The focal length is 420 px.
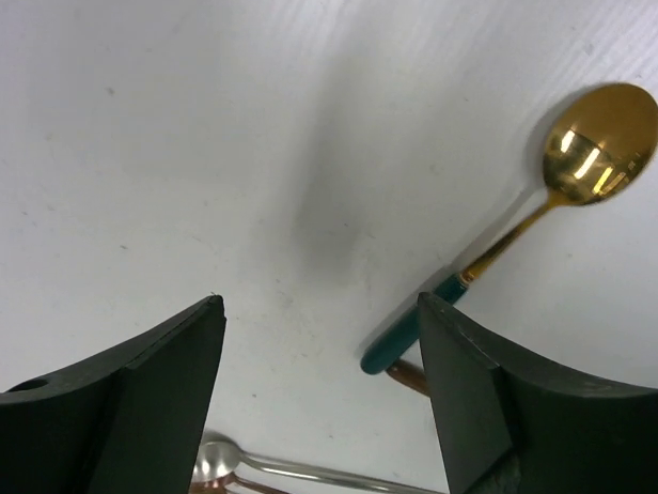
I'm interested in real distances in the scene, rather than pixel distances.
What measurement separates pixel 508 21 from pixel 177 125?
0.464 ft

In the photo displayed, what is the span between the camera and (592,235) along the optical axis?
0.184m

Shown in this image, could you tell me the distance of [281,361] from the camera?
26.3cm

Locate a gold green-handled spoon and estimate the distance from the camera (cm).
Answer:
[600,133], 15.7 cm

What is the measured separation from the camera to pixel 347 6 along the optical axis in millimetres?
154

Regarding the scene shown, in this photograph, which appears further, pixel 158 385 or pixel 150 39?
pixel 150 39

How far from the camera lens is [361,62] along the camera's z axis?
164mm

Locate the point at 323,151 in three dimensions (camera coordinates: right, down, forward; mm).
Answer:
(-3, -42, 186)

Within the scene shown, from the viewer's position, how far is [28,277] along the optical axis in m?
0.262

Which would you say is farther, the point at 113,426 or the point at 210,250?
the point at 210,250

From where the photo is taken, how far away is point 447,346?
0.353 feet

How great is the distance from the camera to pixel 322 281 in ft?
0.735

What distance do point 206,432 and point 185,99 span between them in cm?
24.9

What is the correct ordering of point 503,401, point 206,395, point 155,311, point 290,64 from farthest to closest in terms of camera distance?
point 155,311 > point 290,64 > point 206,395 > point 503,401

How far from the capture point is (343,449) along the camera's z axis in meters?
0.303

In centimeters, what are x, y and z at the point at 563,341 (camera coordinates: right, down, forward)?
(12.3, 4.9, 21.7)

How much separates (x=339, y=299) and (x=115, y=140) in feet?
0.445

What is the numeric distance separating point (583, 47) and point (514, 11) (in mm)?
28
